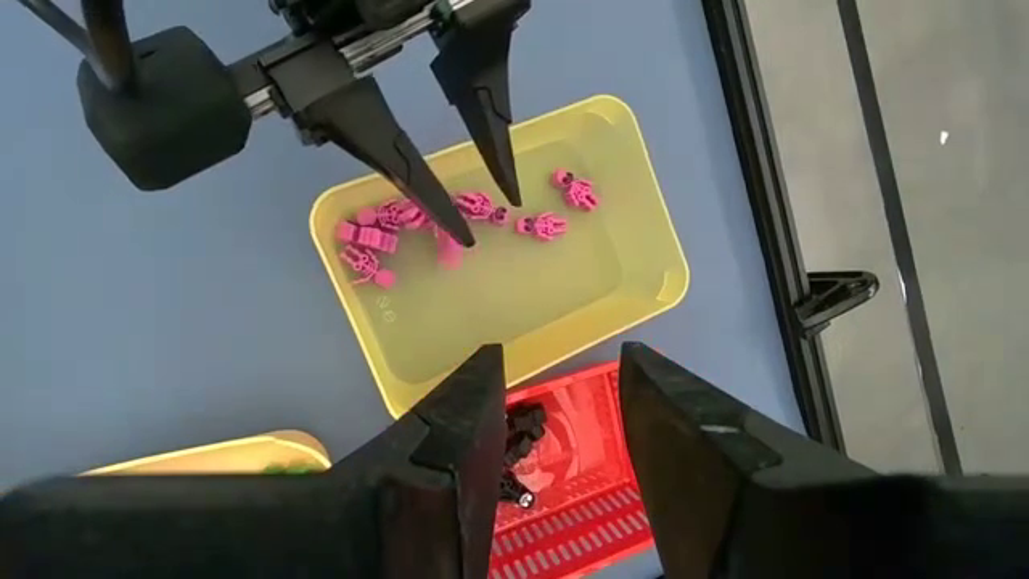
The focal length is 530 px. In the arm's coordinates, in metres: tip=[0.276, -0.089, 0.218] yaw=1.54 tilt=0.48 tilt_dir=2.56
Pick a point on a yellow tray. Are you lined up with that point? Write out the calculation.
Yellow tray: at (537, 296)
Where the gripper would land: (434, 333)
Gap right in the image ≈ 0.067 m
Gap up in the image ≈ 0.024 m
Image right, in the arm's axes = (cos(yaw), sin(yaw)) = (cos(1.54), sin(1.54)) = (0.031, 1.000)
Image up, in the arm's axes = (-sin(yaw), cos(yaw)) = (-1.000, 0.031)
Move = gap right × image right + gap up × image up = 0.067 × (0.031, 1.000) + 0.024 × (-1.000, 0.031) = (-0.022, 0.068) m
Target = tip + move = (0.276, -0.089) + (-0.022, 0.068) = (0.254, -0.021) m
Length of the move = √((-0.022)² + 0.068²) = 0.071 m
Lined up (within 0.02 m)? 0.071 ≥ 0.02, so no
